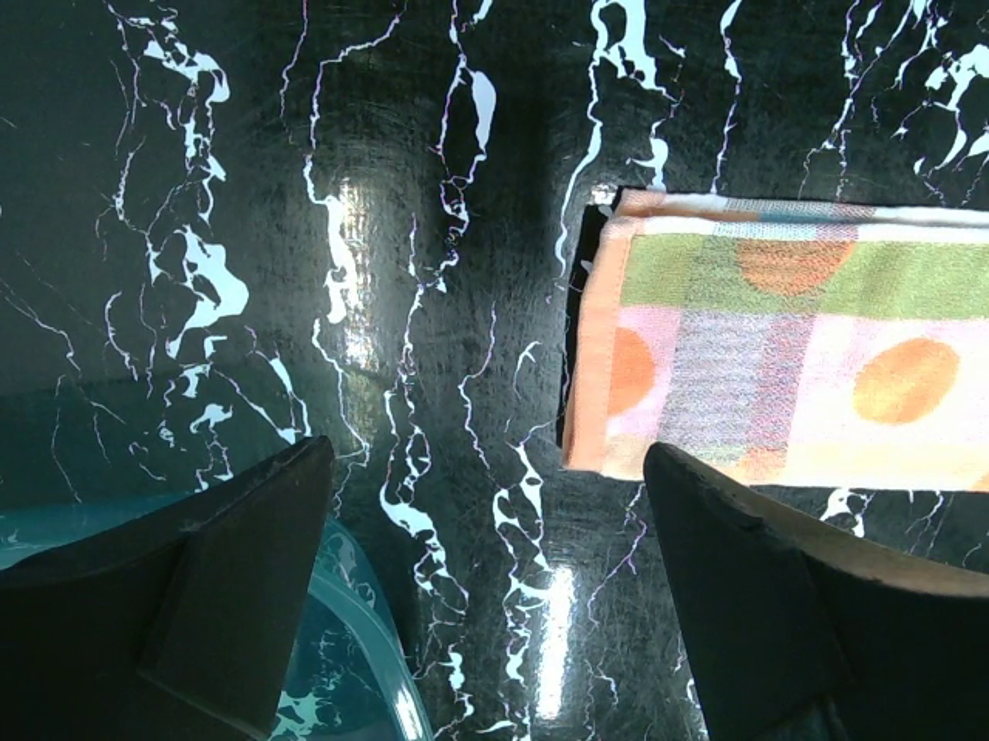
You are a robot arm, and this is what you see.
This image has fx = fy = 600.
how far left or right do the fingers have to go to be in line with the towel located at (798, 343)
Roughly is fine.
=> About 13 cm right.
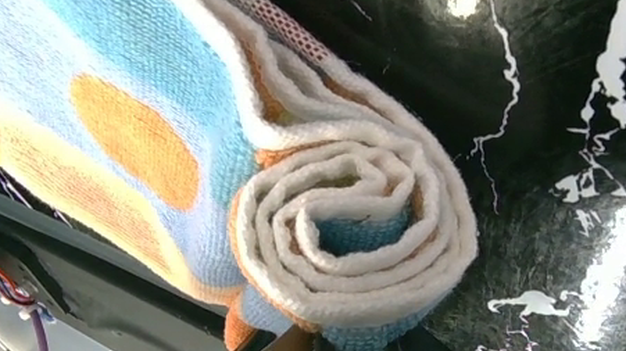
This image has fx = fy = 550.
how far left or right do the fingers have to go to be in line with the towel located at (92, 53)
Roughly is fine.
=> About 6 cm left.
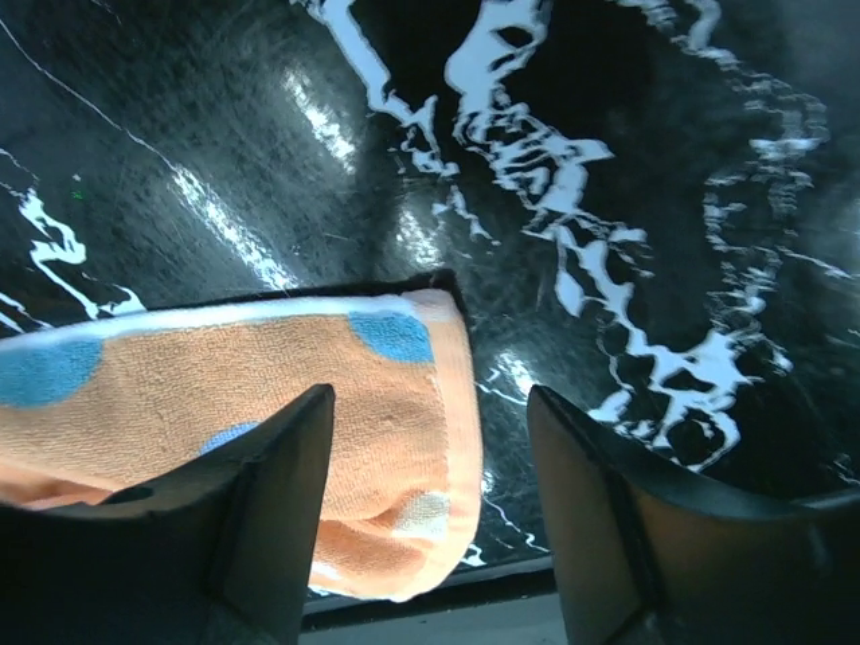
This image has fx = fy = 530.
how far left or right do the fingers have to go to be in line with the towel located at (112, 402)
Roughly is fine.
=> About 11 cm left.
